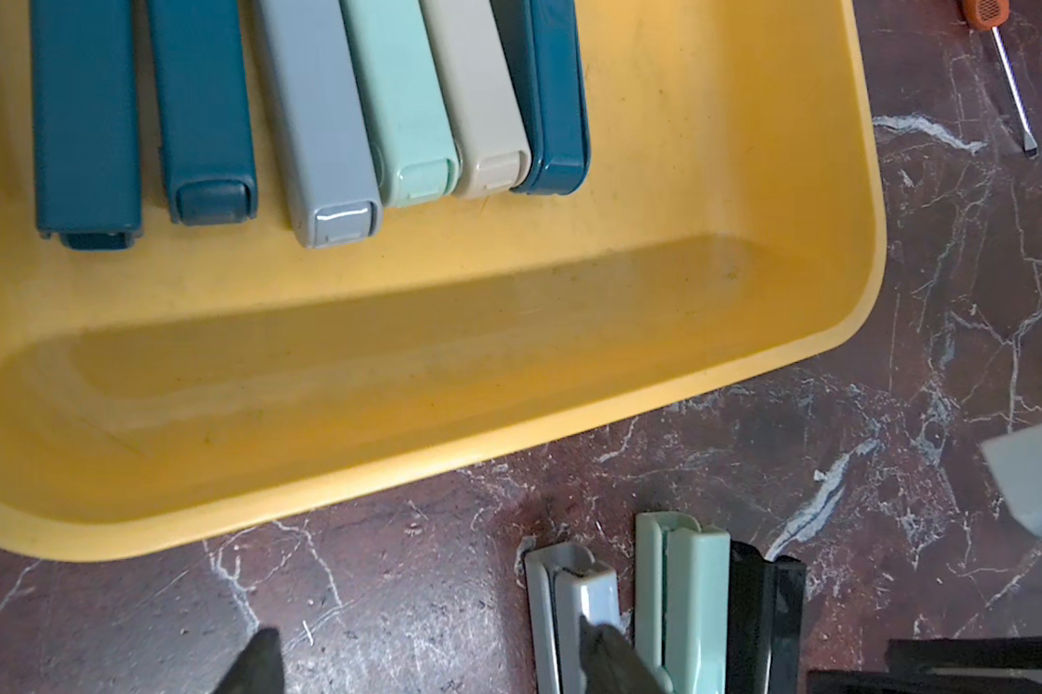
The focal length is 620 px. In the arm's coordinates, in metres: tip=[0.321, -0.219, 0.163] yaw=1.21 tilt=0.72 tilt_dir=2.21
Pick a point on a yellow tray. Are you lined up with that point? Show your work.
Yellow tray: pixel (124, 404)
Spot straight below the gripper: (259, 494)
Gap right in the image ≈ -0.045 m
Gap up in the image ≈ 0.031 m
Image right, in the arm's axes = (cos(yaw), sin(yaw)) = (cos(1.21), sin(1.21)) = (0.353, 0.936)
Image up, in the arm's axes = (-sin(yaw), cos(yaw)) = (-0.936, 0.353)
Move = gap right × image right + gap up × image up = -0.045 × (0.353, 0.936) + 0.031 × (-0.936, 0.353) = (-0.045, -0.031) m
New position = tip + move = (0.321, -0.219) + (-0.045, -0.031) = (0.276, -0.250) m
Distance to move = √((-0.045)² + (-0.031)²) = 0.055 m
Lined up (within 0.02 m)? 0.055 ≥ 0.02, so no
